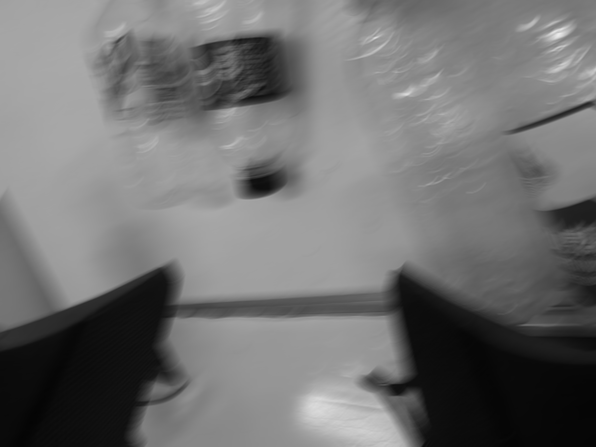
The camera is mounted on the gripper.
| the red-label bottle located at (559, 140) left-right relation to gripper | right |
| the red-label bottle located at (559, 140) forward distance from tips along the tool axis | 1.7 inches |
